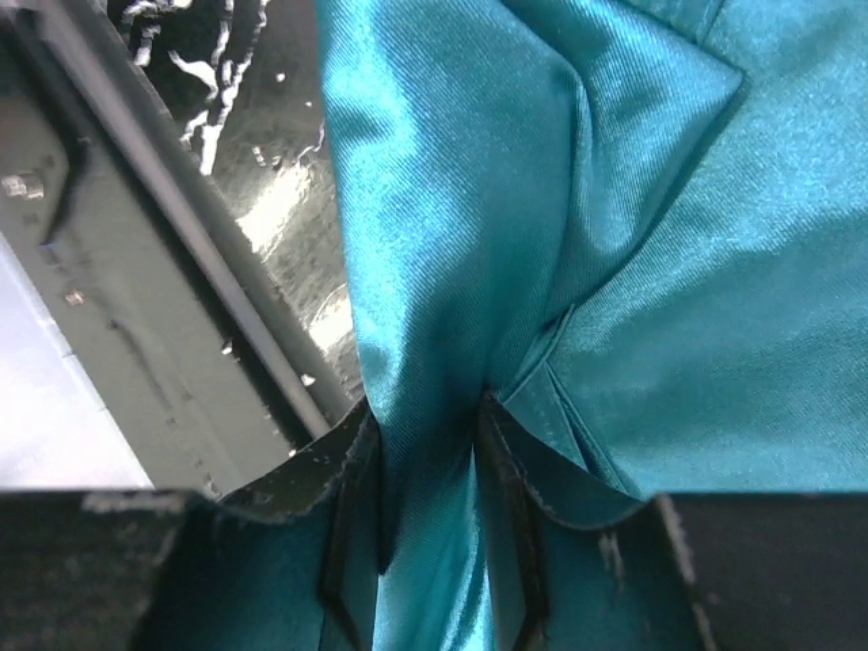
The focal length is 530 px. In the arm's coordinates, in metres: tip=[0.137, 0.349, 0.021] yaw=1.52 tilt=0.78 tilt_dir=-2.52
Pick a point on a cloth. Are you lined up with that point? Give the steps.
Cloth: at (604, 197)
Going straight down, the gripper lands at: (454, 386)
Gap right in the image ≈ 0.042 m
Gap up in the image ≈ 0.056 m
Image right, in the arm's axes = (cos(yaw), sin(yaw)) = (cos(1.52), sin(1.52)) = (0.051, 0.999)
Image up, in the arm's axes = (-sin(yaw), cos(yaw)) = (-0.999, 0.051)
Move = gap right × image right + gap up × image up = 0.042 × (0.051, 0.999) + 0.056 × (-0.999, 0.051) = (-0.054, 0.045) m
Goal = tip + move = (0.137, 0.349) + (-0.054, 0.045) = (0.083, 0.394) m
Distance to move = √((-0.054)² + 0.045²) = 0.070 m
Lined up (within 0.02 m)? 0.070 ≥ 0.02, so no
